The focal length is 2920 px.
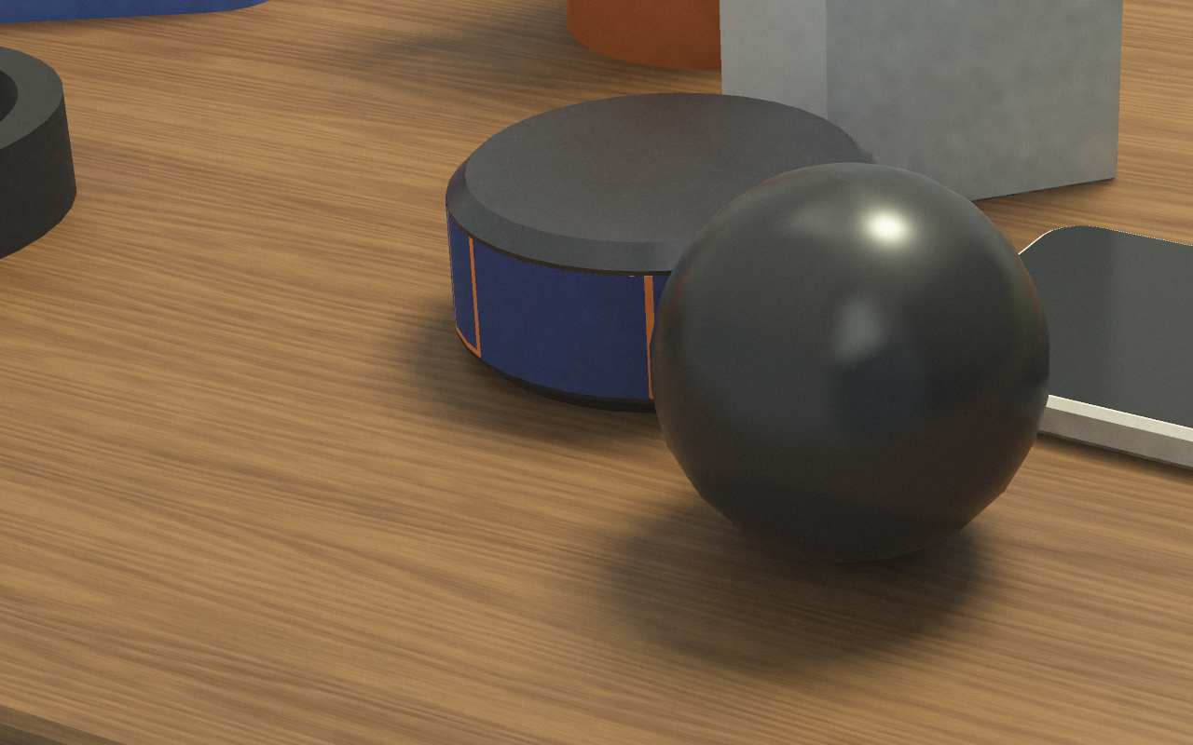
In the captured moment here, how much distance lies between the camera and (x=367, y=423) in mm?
550

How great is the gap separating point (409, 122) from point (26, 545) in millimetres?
206

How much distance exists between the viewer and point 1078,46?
2.040ft

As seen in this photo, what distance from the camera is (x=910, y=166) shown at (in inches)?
24.51

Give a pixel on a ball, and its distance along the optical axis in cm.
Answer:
[850,361], 45.5 cm

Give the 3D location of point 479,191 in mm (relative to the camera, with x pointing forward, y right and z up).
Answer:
(558, -22, 35)

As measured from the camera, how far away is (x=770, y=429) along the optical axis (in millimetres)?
460

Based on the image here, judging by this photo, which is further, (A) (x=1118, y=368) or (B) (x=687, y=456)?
(A) (x=1118, y=368)

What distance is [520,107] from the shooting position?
0.696 metres

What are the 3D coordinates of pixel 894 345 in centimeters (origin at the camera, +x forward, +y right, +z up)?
(45.5, 4.6, 0.4)

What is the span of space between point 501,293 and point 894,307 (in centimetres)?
11.2

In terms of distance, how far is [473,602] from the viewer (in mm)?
489

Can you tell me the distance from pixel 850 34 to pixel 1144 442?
128 mm

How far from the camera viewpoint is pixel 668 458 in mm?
531

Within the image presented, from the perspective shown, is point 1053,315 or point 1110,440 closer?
point 1110,440

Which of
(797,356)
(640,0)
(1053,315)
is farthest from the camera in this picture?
(640,0)

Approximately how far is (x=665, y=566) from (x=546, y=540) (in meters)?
0.023

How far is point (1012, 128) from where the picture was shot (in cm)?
62.6
